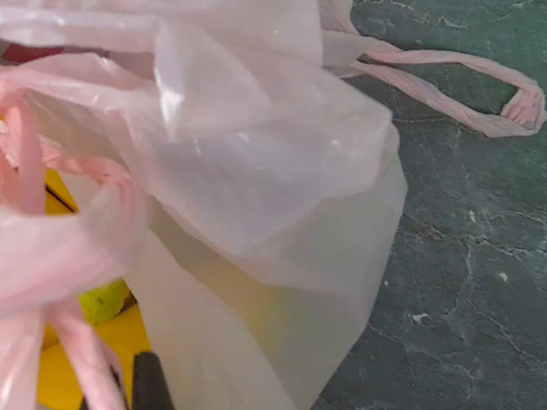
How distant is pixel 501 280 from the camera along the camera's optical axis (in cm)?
30.6

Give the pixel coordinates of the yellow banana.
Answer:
(60, 382)

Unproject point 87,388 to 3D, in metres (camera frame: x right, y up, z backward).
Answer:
(-0.030, -0.028, -0.079)

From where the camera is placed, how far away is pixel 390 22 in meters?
0.344

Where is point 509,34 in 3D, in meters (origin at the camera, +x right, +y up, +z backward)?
(0.139, 0.102, -0.355)

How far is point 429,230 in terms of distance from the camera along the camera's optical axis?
30.7 centimetres

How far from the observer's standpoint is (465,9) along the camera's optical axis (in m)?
0.355

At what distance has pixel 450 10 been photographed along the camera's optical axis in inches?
13.93

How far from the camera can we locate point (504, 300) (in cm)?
30.4

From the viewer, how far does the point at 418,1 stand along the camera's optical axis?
1.156 ft

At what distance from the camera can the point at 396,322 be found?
290 millimetres
